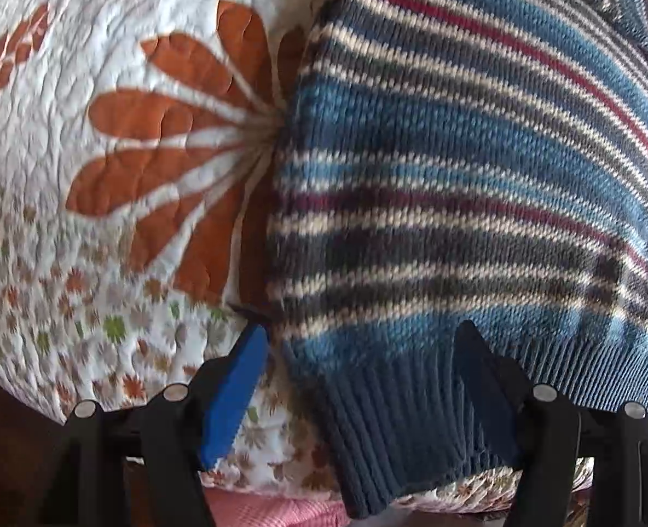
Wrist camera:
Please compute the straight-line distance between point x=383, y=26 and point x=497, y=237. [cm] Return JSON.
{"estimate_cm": 12.6}

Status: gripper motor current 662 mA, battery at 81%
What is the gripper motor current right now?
662 mA

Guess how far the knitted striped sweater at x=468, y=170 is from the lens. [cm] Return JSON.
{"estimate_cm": 15.2}

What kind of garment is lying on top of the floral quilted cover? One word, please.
Sweater

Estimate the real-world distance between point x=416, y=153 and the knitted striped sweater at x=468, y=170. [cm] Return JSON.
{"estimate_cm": 2.9}

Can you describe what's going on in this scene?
A knitted sweater with blue, dark, cream and maroon stripes lies on a white quilted cover printed with rust-orange petals and small flowers. Two black gripper parts, with blue showing on one of them, reach in from the bottom of the view. A bit of pink fabric peeks out at the lower edge.

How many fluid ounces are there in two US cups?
16 fluid ounces

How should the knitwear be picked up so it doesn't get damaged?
Grip a thick fold gently, without snagging the yarn.

